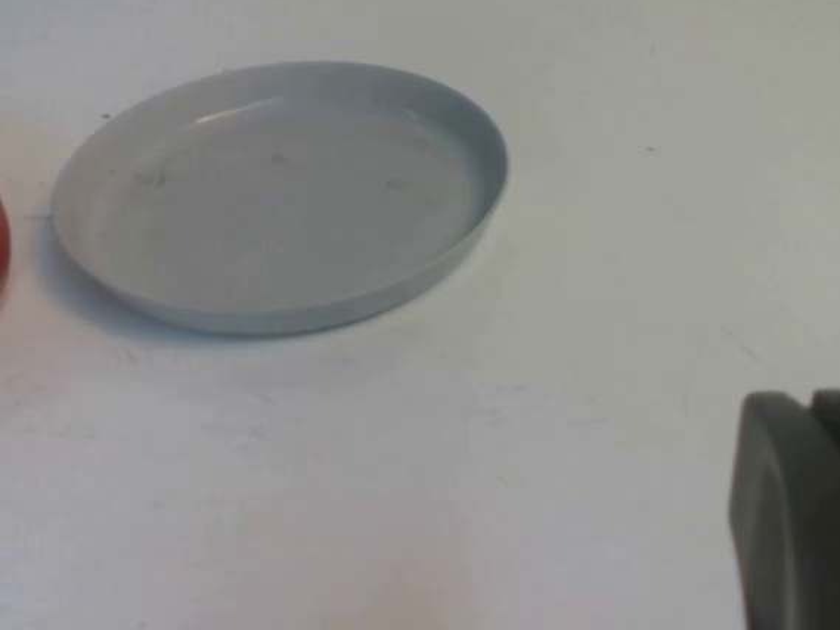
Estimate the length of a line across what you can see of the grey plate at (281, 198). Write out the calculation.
Actual size ≈ 18.7 cm
Opposite edges: (54, 226), (505, 170)
Size in the image = √((505 − 54)² + (226 − 170)²) = 454 px
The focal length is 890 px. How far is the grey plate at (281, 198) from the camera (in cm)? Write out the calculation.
Depth = focal length × actual size / size in the image = 890 × 18.7 / 454 = 36.7 cm
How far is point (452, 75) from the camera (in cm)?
48.2
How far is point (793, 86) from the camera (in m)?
0.47
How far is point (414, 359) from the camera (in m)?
0.33
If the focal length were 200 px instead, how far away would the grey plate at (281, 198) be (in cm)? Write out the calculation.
Depth = focal length × actual size / size in the image = 200 × 18.7 / 454 = 8.2 cm
